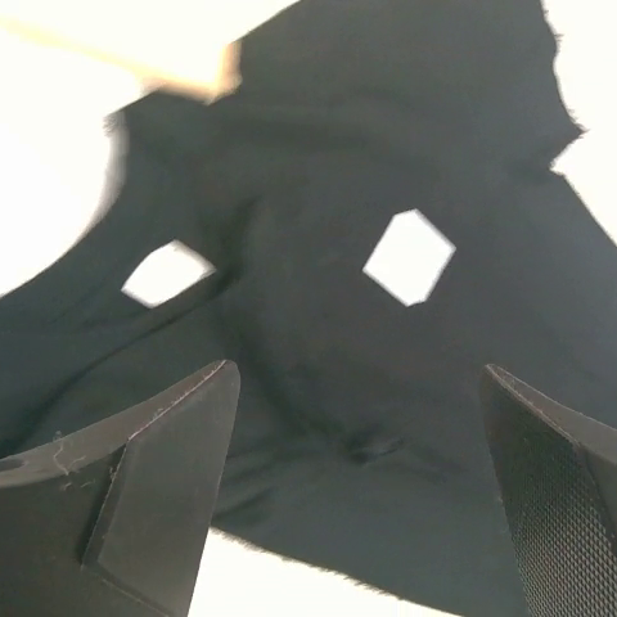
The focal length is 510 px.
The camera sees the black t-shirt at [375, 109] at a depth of 13 inches.
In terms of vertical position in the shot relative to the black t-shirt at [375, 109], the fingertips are further down.
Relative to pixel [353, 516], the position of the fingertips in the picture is higher.
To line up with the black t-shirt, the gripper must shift right.
